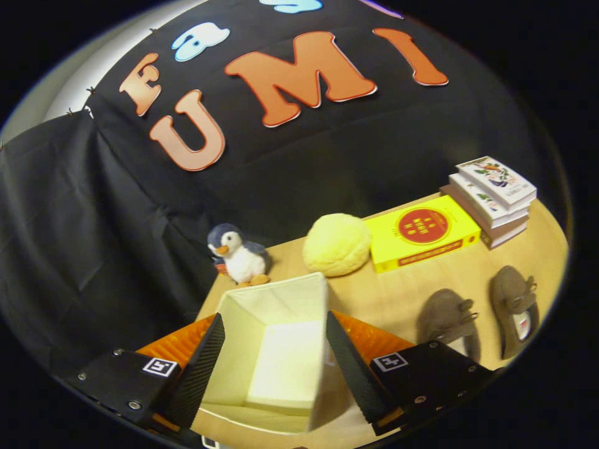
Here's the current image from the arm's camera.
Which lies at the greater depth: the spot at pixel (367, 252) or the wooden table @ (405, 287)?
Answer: the spot at pixel (367, 252)
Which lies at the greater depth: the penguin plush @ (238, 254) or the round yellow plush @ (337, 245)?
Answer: the penguin plush
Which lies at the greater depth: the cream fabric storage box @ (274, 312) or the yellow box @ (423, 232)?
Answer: the yellow box
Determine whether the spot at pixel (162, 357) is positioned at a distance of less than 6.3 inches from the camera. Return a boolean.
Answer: true
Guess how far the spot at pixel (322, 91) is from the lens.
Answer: 45.2 centimetres
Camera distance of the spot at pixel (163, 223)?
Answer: 79.4 centimetres
